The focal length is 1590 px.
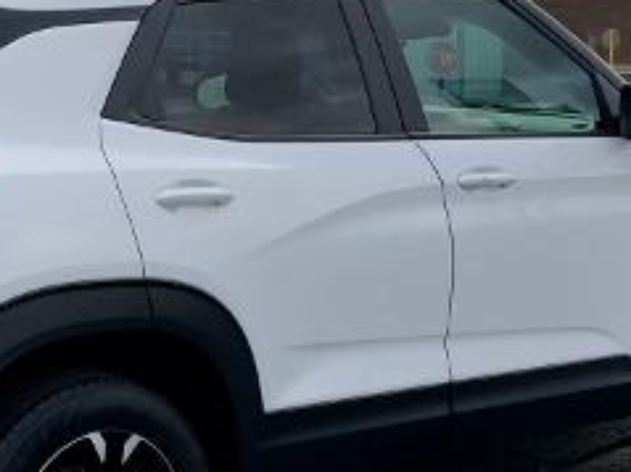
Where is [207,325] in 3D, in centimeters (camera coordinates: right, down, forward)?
(-27, 22, 398)

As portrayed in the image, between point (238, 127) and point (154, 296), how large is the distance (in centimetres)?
57

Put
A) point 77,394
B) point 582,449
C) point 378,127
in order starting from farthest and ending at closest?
point 582,449 → point 378,127 → point 77,394

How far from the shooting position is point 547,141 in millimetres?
4952

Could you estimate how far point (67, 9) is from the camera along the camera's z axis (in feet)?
12.9

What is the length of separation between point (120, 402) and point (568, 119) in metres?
1.95

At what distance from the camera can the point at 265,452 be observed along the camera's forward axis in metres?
4.19

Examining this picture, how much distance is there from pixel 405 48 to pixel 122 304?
1.35m

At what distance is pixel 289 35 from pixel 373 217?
0.56 metres

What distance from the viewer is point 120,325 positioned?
3804 millimetres

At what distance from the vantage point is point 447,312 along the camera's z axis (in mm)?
4602

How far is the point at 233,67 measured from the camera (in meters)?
4.28

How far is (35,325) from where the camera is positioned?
365 cm

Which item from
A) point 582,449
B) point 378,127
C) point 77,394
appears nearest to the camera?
point 77,394

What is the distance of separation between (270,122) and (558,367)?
4.36 ft

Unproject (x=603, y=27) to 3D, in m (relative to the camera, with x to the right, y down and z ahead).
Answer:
(11.05, -8.02, 62.97)

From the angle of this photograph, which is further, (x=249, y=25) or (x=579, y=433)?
(x=579, y=433)

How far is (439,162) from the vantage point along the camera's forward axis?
459cm

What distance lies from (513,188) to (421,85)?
1.37 feet

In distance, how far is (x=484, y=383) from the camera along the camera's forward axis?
15.5 feet

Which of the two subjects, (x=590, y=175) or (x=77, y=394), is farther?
(x=590, y=175)

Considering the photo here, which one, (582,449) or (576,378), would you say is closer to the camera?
(576,378)

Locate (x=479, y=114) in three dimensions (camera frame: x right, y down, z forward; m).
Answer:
(0.49, -0.36, 4.86)
